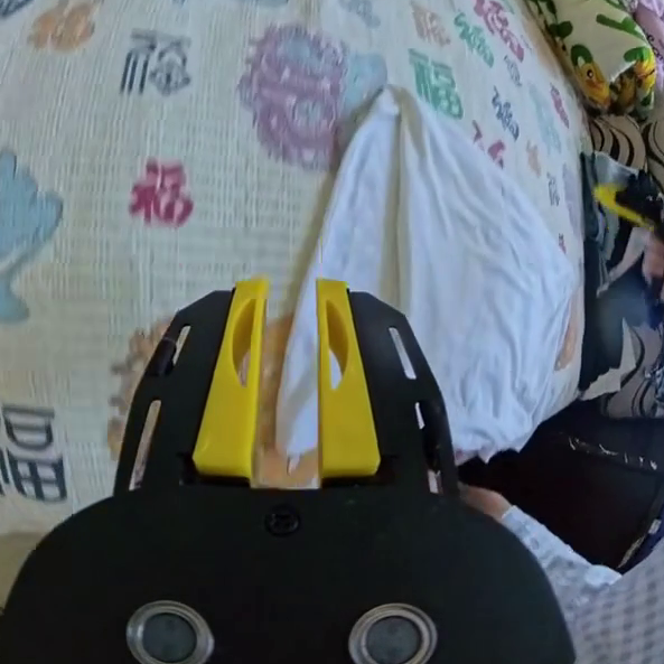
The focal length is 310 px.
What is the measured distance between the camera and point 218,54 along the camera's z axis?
208mm

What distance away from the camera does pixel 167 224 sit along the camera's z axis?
22.0 centimetres

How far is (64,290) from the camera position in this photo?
0.611 ft

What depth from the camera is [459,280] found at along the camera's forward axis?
1.259 ft

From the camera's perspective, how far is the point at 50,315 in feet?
0.601

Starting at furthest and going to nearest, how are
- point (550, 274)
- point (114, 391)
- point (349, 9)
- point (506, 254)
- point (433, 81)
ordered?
point (550, 274)
point (506, 254)
point (433, 81)
point (349, 9)
point (114, 391)

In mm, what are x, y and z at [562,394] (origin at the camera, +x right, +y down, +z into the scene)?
(623, 192, 731)

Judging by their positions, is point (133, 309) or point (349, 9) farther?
point (349, 9)

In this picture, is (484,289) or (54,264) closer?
(54,264)

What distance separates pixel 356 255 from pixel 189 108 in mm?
215

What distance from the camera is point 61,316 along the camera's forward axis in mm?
187

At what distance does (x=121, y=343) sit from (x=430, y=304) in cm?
31.8

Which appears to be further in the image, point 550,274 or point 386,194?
point 550,274

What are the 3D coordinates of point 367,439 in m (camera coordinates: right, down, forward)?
(0.009, 0.026, 0.073)

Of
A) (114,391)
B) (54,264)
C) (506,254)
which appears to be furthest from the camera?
(506,254)

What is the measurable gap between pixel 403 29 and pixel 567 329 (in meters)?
0.736

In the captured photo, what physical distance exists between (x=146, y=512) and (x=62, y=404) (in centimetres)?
23.5

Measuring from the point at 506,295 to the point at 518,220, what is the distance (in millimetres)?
126

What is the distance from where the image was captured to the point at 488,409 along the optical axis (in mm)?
486

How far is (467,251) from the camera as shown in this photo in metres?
0.386

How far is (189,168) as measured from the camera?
0.220 m

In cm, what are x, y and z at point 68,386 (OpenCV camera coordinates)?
(-20.8, 5.4, 19.7)

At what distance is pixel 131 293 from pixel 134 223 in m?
0.057
